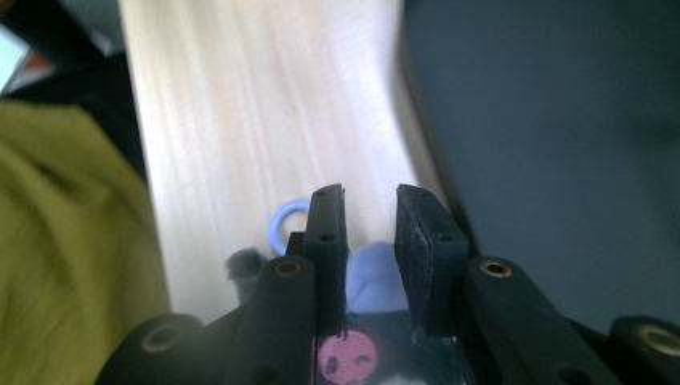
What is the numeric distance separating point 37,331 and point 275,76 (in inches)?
7.71

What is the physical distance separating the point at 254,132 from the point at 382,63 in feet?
0.238

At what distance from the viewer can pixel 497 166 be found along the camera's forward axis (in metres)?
0.161

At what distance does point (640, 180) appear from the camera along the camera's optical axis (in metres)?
0.154

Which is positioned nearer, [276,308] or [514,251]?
[276,308]

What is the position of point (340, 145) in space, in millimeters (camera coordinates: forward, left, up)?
(170, -1, 23)

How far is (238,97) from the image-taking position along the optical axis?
0.583ft

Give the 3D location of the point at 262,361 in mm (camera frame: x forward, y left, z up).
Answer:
(50, 11, -24)

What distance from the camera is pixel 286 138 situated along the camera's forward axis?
0.566 feet

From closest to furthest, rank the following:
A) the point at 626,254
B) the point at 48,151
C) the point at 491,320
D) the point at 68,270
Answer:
the point at 491,320, the point at 626,254, the point at 68,270, the point at 48,151

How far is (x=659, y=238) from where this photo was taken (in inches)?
5.90

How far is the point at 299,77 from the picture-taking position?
17.6 cm

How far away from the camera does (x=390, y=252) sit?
15.6 centimetres

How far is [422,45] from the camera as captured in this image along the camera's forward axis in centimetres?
17.2

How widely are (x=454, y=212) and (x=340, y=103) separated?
7.6cm

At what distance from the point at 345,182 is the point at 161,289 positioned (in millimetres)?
143

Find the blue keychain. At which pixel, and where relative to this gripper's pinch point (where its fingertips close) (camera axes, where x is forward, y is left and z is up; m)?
[369, 278], offset (0.043, -0.005, -0.032)

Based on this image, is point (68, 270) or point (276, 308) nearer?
point (276, 308)
